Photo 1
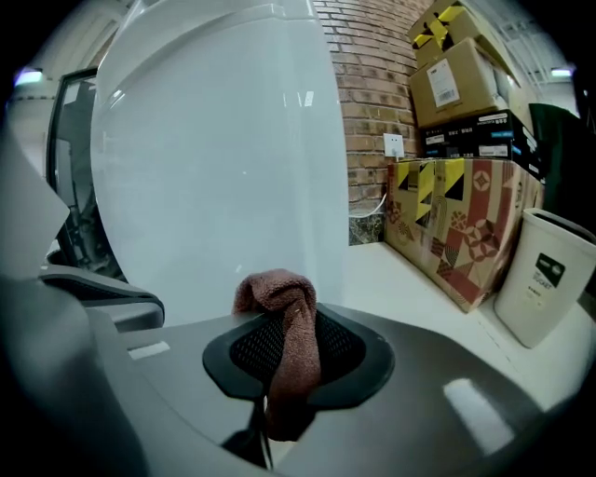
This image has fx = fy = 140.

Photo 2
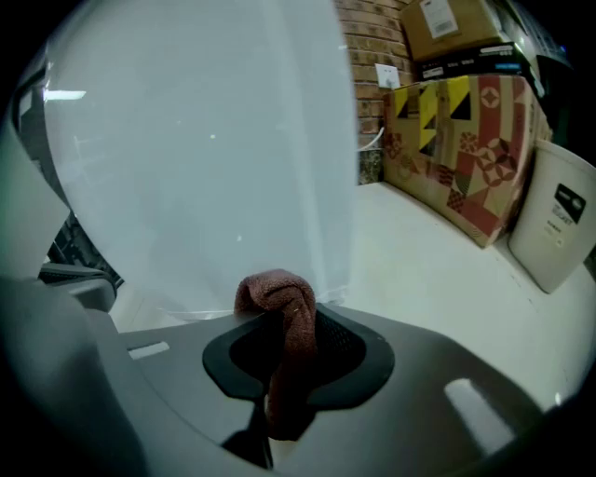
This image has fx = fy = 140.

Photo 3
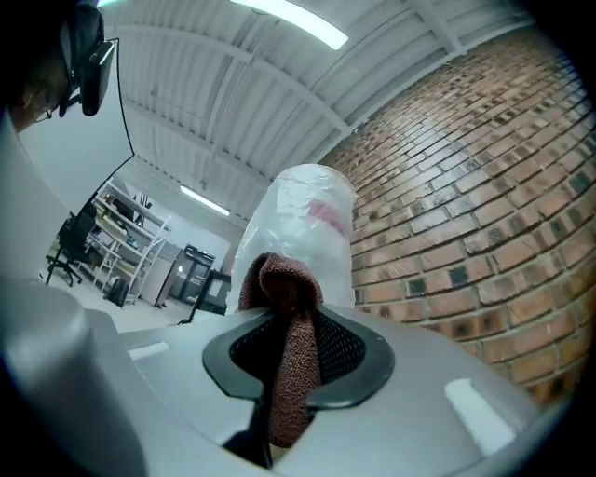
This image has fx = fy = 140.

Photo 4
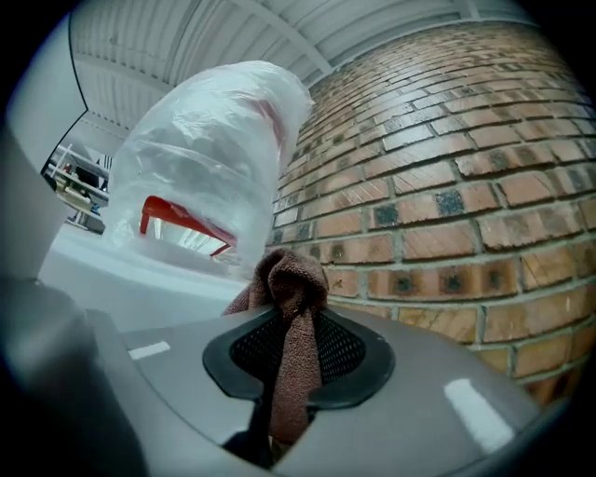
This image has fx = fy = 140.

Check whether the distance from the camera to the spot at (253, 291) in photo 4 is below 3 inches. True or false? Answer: False.
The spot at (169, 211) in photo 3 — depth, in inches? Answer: 118.6 inches.
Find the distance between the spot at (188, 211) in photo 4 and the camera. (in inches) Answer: 4.1 inches.
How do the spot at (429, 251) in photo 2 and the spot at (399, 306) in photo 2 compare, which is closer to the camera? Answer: The spot at (399, 306) in photo 2.
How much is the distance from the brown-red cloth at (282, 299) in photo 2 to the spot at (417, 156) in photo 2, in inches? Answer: 17.5 inches.
